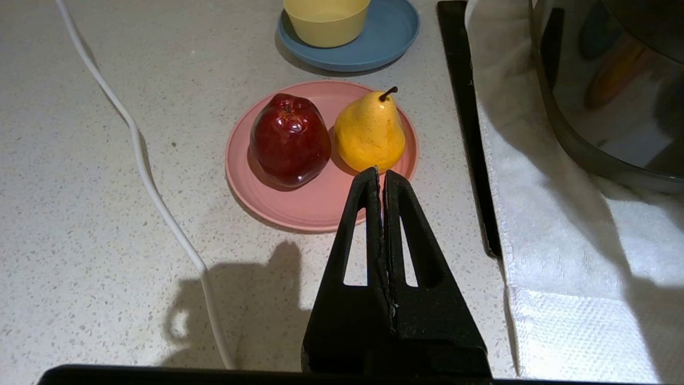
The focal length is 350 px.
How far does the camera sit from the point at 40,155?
361 millimetres

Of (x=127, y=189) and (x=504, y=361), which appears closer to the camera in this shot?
(x=504, y=361)

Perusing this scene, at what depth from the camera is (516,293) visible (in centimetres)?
28.8

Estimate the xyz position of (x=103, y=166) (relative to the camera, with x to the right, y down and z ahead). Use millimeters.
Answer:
(-245, -32, 354)

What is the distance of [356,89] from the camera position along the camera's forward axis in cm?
40.3

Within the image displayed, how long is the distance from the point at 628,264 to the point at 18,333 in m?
0.503

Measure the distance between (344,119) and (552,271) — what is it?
0.226 m

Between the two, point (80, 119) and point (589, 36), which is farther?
point (80, 119)

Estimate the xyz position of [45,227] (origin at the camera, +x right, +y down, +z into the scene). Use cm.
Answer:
(-27.3, 2.7, 31.7)

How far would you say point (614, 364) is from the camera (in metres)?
0.258

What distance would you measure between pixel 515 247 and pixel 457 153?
0.391 ft

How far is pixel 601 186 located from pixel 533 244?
0.099m

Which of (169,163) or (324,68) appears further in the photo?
(324,68)

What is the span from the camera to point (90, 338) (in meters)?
0.267

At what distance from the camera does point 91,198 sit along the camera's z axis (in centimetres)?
33.4

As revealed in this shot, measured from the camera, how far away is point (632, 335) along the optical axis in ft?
0.881

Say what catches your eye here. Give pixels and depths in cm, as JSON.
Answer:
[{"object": "pink plate", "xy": [310, 206], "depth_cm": 32.6}, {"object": "white towel", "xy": [561, 225], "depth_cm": 32.1}]

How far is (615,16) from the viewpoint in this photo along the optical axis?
242 millimetres
